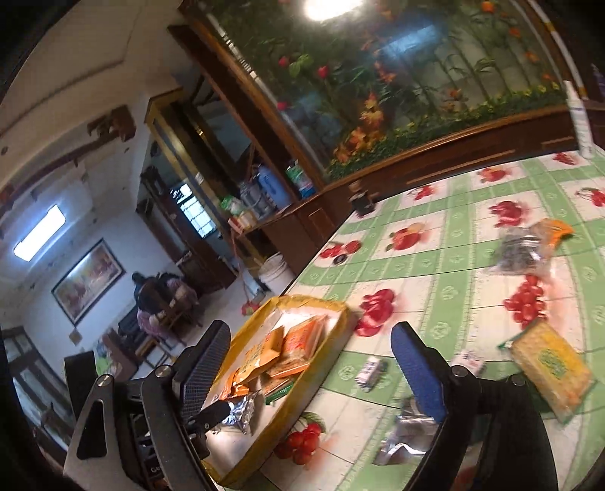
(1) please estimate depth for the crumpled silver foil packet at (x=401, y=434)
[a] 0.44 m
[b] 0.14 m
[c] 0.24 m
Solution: [b]
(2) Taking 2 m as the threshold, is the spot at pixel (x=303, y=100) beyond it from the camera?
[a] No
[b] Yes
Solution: [a]
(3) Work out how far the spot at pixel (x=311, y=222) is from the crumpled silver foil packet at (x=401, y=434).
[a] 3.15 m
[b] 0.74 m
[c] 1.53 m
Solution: [c]
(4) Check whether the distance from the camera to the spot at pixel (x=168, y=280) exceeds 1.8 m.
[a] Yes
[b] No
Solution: [a]
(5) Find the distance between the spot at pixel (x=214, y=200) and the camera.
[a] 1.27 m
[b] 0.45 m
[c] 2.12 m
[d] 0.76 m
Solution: [c]
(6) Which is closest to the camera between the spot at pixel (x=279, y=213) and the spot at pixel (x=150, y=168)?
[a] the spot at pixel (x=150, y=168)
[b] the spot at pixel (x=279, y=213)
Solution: [b]
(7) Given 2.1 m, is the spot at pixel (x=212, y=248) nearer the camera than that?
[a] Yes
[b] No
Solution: [b]
